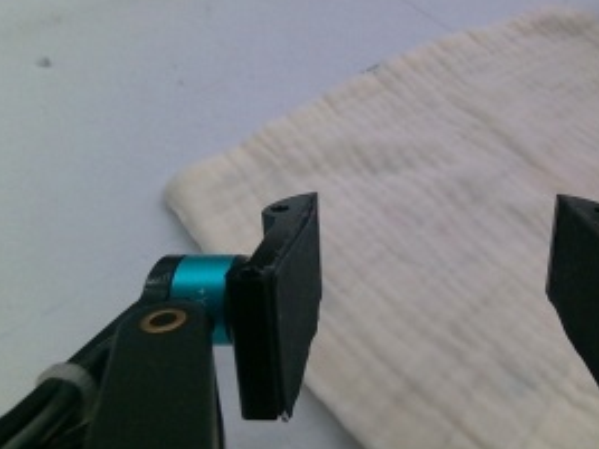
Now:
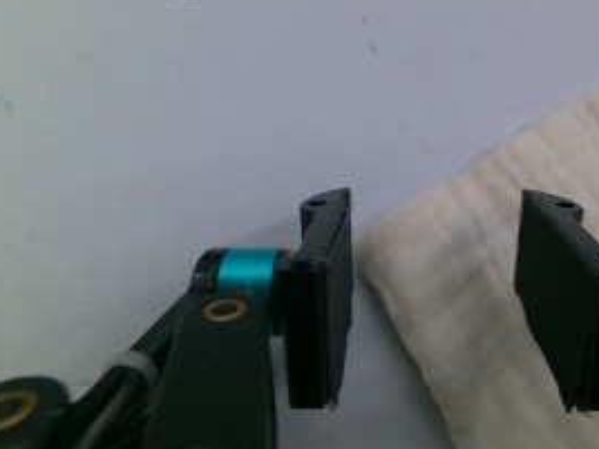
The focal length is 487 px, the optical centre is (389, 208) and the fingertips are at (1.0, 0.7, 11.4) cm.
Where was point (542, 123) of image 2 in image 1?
[290, 111]
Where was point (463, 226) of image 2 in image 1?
[231, 172]
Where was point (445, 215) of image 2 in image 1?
[219, 167]
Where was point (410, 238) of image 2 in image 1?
[196, 183]
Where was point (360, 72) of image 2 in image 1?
[171, 97]
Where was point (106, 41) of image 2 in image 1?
out of view
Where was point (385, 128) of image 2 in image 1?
[184, 126]
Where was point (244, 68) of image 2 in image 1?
[90, 105]
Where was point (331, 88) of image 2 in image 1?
[151, 109]
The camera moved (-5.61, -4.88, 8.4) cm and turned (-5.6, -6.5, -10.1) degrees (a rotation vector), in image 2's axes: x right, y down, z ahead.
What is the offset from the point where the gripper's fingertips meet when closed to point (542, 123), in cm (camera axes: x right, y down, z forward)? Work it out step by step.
In image 1: (290, 111)
Lens distortion: small
Corrected for the turn = (290, 111) rotated by (5.6, 6.5, 10.1) degrees = (367, 51)
Shift in x = 367 − 542 = -175 px
Pixels from centre = 367 − 389 = -22 px
Depth = (focal length × move right − pixels from centre × move ahead) / shift = (487 × (-5.61) − (-22) × 8.4) / (-175) = (-2732.07 − (-184.8)) / (-175) = -2547.27 / (-175) = 14.6 cm
Right of the camera = (x − centre x) × depth / focal length = (542 − 389) × 14.6 / 487 = 4.6 cm
Down from the camera = (y − centre y) × depth / focal length = (123 − 208) × 14.6 / 487 = -2.5 cm
From the fingertips = (right, down, depth) − fingertips = (4.6, -2.5, 14.6) − (1.0, 0.7, 11.4) = (3.6, -3.2, 3.2) cm
Is that point where the fingertips would close? no
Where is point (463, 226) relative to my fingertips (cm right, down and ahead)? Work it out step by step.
In image 1: (231, 172)
Lens distortion: small
Corrected for the turn = (231, 172) rotated by (5.6, 6.5, 10.1) degrees = (301, 103)
Shift in x = 301 − 463 = -162 px
Pixels from centre = 301 − 389 = -88 px
Depth = (focal length × move right − pixels from centre × move ahead) / shift = (487 × (-5.61) − (-88) × 8.4) / (-162) = (-2732.07 − (-739.2)) / (-162) = -1992.87 / (-162) = 12.3 cm
Right of the camera = (x − centre x) × depth / focal length = (463 − 389) × 12.3 / 487 = 1.9 cm
Down from the camera = (y − centre y) × depth / focal length = (226 − 208) × 12.3 / 487 = 0.5 cm
From the fingertips = (right, down, depth) − fingertips = (1.9, 0.5, 12.3) − (1.0, 0.7, 11.4) = (0.9, -0.2, 0.9) cm
Is that point where the fingertips would close? maybe
